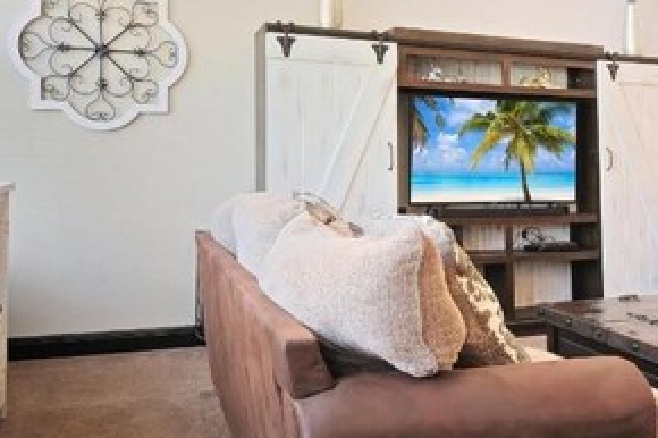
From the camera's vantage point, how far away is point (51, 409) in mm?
3711

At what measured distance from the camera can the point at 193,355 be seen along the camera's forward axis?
4688 millimetres

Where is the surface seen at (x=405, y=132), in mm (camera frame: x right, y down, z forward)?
(520, -579, 5033)

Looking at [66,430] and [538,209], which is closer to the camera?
[66,430]

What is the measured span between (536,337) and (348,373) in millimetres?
3610

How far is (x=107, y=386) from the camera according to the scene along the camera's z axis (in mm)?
4055

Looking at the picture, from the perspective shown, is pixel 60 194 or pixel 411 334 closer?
pixel 411 334

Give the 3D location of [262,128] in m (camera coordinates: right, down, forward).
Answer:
(-0.39, -0.56, 4.72)

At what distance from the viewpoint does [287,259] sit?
5.99 feet

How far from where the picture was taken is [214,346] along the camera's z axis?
3166mm

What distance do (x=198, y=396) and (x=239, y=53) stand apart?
224 cm

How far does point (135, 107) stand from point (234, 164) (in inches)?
27.0

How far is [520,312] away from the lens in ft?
17.2

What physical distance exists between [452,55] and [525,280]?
1728 mm

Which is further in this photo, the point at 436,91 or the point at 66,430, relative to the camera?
the point at 436,91

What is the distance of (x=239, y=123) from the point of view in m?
4.99

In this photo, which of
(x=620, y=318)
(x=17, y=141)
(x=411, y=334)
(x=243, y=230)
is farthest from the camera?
(x=17, y=141)

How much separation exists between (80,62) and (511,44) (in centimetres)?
272

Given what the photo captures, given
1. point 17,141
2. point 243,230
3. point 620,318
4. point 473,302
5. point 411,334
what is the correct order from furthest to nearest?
point 17,141 > point 620,318 > point 243,230 > point 473,302 > point 411,334

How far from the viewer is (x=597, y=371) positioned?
5.38ft

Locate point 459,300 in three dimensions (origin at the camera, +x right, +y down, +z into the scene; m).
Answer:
(0.31, 0.19, 1.77)

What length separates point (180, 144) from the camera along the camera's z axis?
4.92 meters

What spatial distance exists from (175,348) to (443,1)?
2.98 metres
